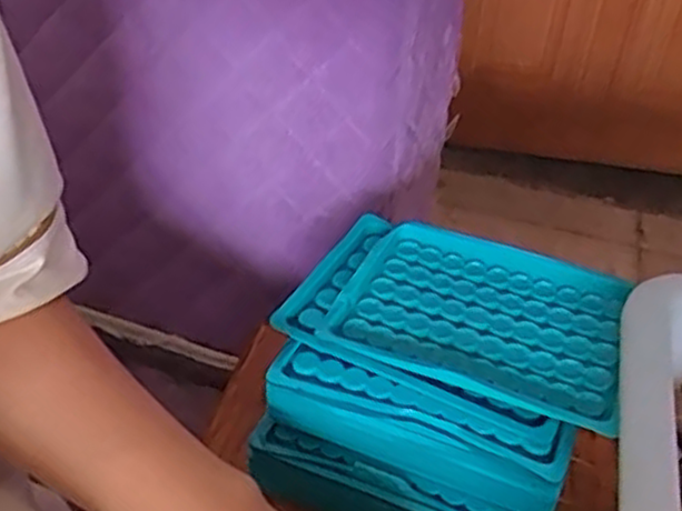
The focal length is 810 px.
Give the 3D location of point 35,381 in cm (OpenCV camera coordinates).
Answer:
(-12.0, 5.0, 32.1)

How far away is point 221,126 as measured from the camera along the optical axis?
474mm

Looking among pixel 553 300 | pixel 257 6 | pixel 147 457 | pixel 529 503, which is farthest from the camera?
pixel 257 6

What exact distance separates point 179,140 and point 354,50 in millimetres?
123

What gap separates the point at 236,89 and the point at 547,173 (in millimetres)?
1354

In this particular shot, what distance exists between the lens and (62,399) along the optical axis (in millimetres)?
316

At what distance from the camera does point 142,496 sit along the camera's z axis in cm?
28.9

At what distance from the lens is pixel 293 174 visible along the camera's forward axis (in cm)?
47.8

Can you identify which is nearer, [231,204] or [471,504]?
[471,504]

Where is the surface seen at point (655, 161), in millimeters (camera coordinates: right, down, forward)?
(717, -214, 1824)

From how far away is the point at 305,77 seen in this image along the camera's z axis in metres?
0.445

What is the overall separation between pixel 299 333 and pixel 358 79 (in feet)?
0.502

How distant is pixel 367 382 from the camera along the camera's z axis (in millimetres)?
353

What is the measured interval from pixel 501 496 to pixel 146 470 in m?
0.147

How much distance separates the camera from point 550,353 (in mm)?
354

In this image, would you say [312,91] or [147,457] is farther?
[312,91]

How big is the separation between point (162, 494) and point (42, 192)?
4.94 inches

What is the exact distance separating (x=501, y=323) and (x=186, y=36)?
23.7cm

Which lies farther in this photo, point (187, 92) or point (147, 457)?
point (187, 92)

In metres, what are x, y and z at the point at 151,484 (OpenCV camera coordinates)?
(-0.068, 0.082, 0.291)

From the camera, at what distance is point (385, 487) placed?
0.359 meters

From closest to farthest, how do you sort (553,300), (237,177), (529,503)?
(529,503) < (553,300) < (237,177)

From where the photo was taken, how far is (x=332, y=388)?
0.353m
